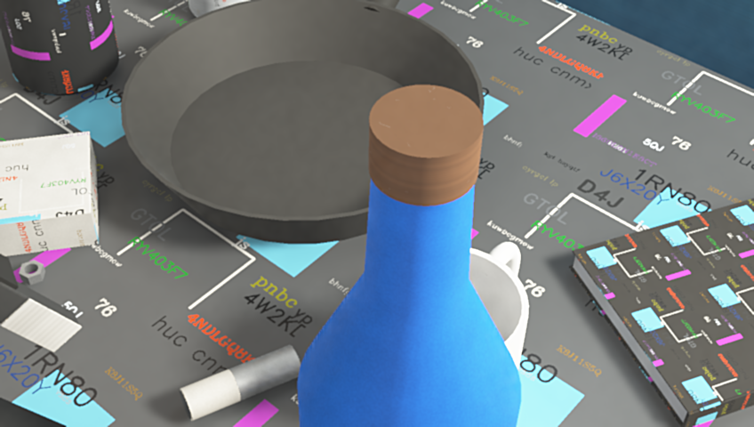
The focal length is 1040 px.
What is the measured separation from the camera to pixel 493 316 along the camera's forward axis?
1.848 ft

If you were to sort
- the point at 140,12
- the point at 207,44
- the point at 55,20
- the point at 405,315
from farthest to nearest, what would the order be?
the point at 140,12, the point at 207,44, the point at 55,20, the point at 405,315

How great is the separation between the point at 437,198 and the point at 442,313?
47 mm

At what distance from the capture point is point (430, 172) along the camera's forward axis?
0.873 feet

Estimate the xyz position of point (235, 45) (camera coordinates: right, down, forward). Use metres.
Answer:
(-0.105, -0.124, 0.771)

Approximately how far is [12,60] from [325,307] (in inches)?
12.17

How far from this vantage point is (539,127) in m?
0.74

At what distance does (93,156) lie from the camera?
0.70 metres

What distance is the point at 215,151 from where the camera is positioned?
28.05 inches

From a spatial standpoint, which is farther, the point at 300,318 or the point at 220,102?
the point at 220,102

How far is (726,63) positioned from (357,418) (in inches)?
26.05

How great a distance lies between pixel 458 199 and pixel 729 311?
377 mm

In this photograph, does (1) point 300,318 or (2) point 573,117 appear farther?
(2) point 573,117

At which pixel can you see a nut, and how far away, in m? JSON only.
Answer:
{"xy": [29, 269], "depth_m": 0.634}

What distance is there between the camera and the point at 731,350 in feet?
1.91

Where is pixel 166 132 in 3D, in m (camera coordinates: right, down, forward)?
(-0.145, -0.055, 0.718)

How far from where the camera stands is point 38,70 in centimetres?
73.7

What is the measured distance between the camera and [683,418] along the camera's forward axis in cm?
56.4
